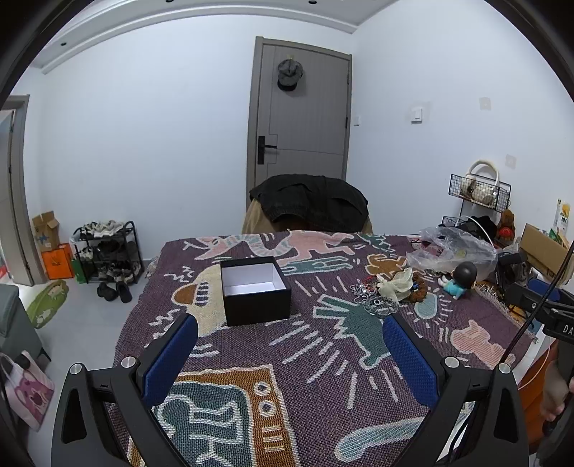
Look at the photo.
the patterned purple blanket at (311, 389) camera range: 0.230 m
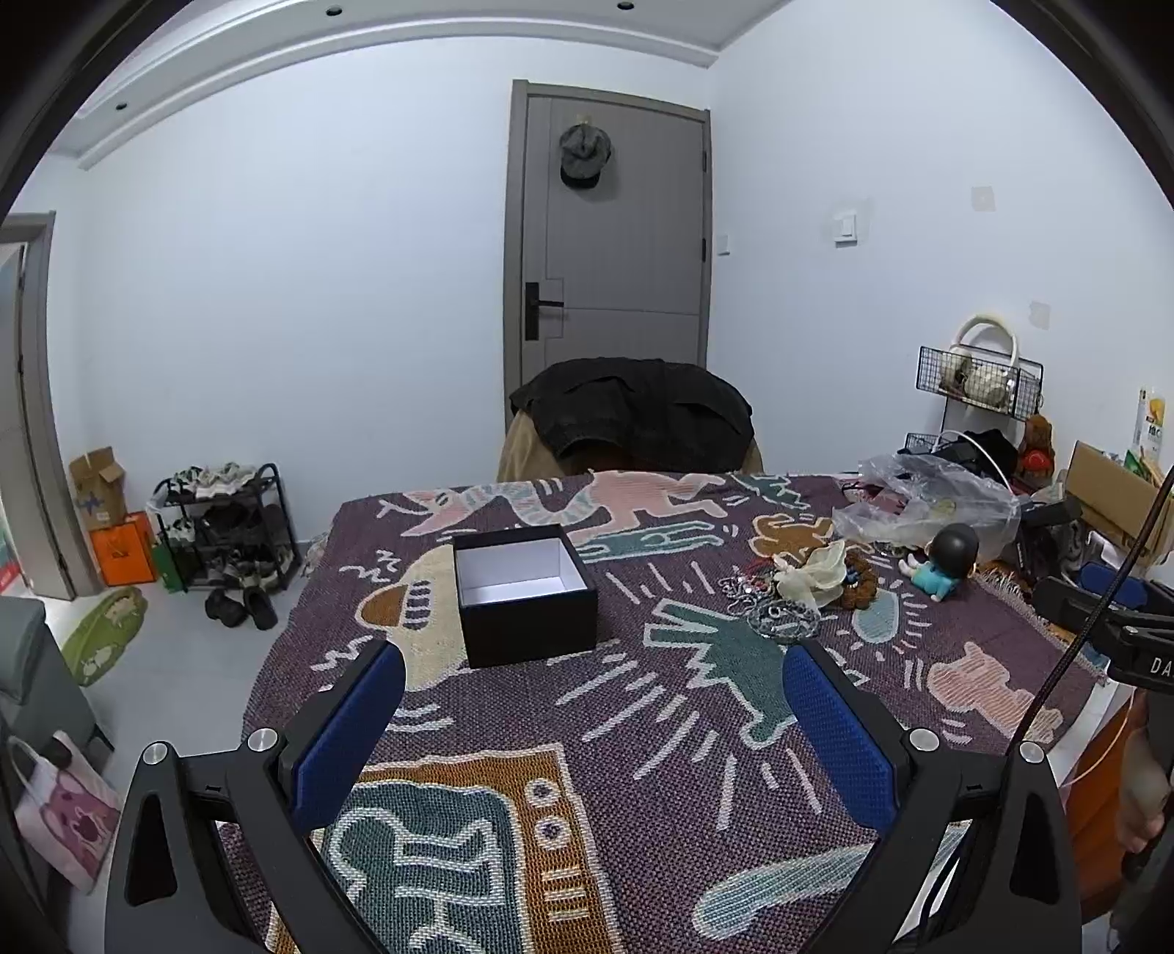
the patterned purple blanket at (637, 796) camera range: 0.228 m
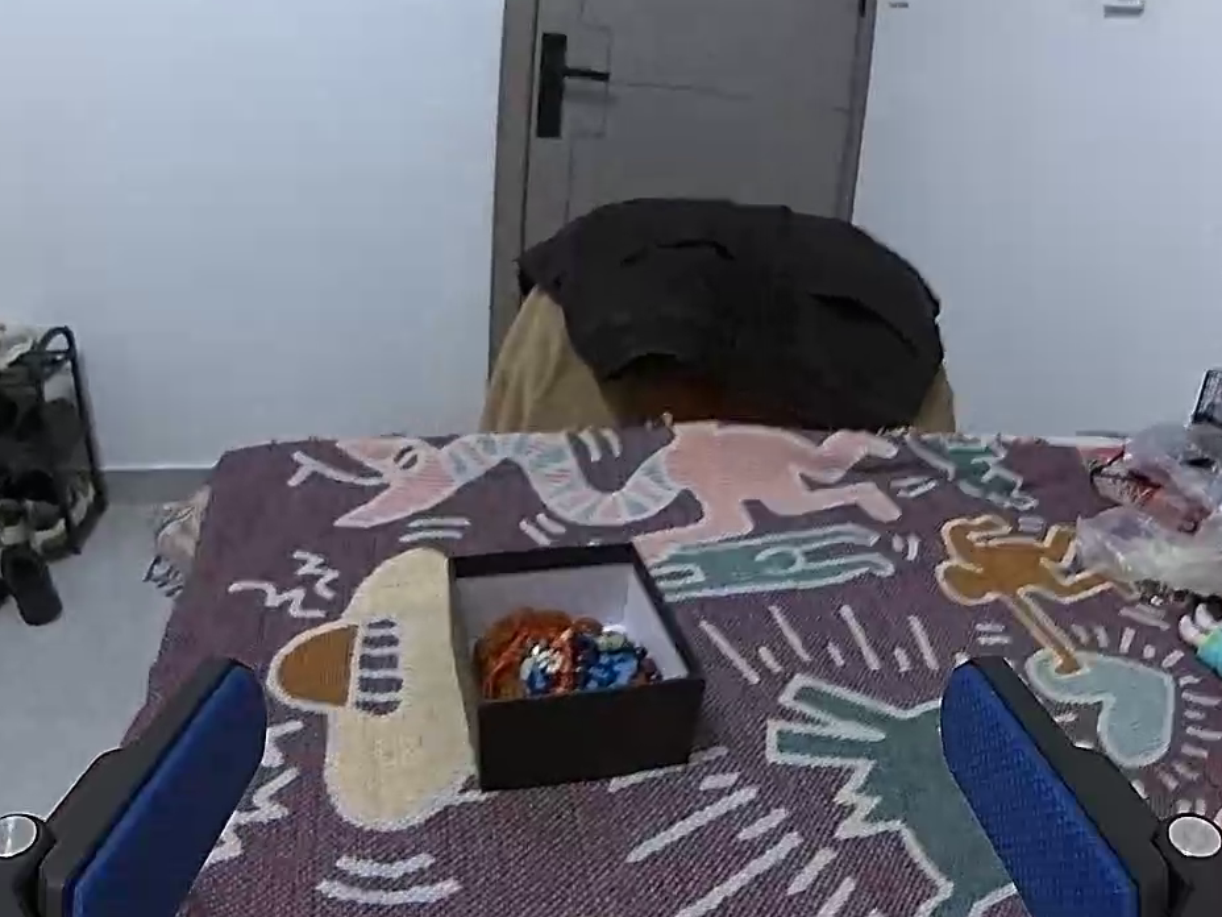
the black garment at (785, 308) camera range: 0.881 m
